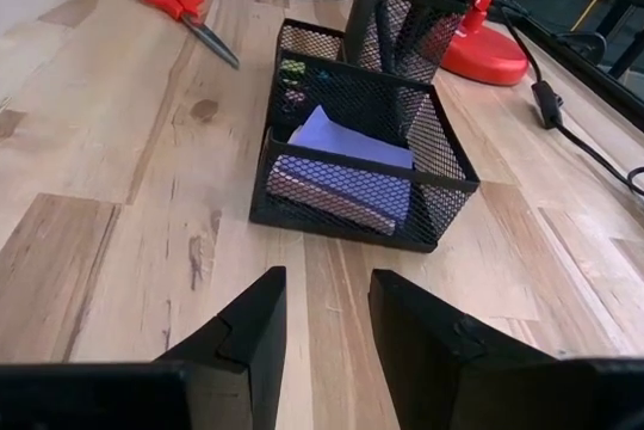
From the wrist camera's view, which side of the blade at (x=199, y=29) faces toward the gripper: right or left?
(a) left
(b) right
(b)
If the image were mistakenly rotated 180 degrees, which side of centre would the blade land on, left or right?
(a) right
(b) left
(a)
